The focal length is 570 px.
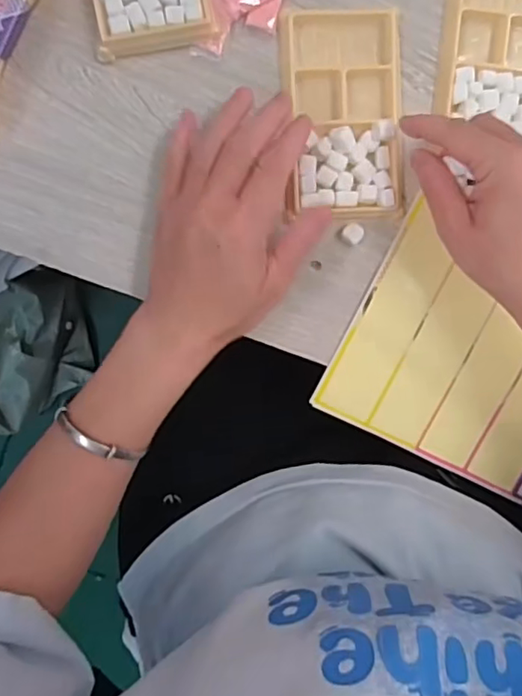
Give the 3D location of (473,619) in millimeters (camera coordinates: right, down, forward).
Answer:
(98, 124, 266)

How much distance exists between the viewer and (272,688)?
0.240 metres

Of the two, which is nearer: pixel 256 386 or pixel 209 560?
pixel 209 560

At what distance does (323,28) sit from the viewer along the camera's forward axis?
0.356m

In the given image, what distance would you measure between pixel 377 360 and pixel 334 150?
14.6 cm

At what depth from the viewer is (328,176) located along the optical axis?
0.364m

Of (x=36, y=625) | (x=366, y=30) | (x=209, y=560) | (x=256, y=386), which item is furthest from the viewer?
(x=256, y=386)

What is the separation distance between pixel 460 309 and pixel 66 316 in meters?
0.752

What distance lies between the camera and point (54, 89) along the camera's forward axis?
1.193 feet

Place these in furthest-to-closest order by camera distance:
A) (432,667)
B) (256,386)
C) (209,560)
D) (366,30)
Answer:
(256,386) → (209,560) → (366,30) → (432,667)

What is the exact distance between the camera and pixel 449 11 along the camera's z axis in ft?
1.156

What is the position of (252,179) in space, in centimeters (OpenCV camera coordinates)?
(-0.5, -9.5, 31.4)

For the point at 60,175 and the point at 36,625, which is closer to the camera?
the point at 36,625

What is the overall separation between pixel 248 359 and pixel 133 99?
27.6 cm

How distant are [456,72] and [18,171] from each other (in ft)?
0.962

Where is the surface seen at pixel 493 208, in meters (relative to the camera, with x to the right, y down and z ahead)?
(0.125, -0.076, 0.295)

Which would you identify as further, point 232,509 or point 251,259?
point 232,509

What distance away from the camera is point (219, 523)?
41.5cm

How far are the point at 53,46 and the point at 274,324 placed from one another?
231 mm

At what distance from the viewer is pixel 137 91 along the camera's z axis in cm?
36.2

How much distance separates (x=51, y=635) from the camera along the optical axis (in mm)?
319

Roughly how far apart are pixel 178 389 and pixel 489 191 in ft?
0.687

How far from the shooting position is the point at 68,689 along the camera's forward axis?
0.952 feet
